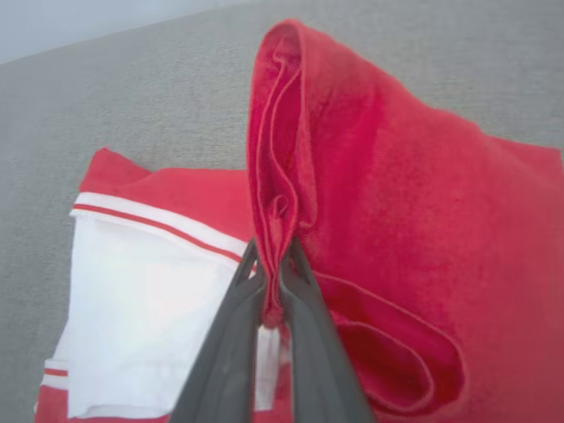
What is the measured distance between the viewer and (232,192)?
182mm

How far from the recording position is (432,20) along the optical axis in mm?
224

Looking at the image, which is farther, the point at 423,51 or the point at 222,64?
the point at 222,64

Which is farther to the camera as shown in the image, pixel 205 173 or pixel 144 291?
pixel 205 173

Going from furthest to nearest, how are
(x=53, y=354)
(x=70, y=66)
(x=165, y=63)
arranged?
(x=70, y=66) → (x=165, y=63) → (x=53, y=354)

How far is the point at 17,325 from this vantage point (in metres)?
0.199

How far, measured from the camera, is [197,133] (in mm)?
224

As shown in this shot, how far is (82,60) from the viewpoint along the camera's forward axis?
337 millimetres

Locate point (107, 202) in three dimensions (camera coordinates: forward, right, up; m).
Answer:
(0.193, -0.117, 0.006)

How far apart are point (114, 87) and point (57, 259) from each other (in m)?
0.172

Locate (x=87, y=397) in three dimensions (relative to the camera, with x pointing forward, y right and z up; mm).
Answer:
(158, -114, -109)

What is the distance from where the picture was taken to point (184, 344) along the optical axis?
152 millimetres

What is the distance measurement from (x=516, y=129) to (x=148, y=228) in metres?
0.227

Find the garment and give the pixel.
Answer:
(377, 205)

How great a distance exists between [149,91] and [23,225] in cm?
15.6

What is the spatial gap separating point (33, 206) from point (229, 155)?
179 mm

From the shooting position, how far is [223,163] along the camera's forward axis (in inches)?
8.03

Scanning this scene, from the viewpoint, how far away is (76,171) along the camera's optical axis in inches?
9.53
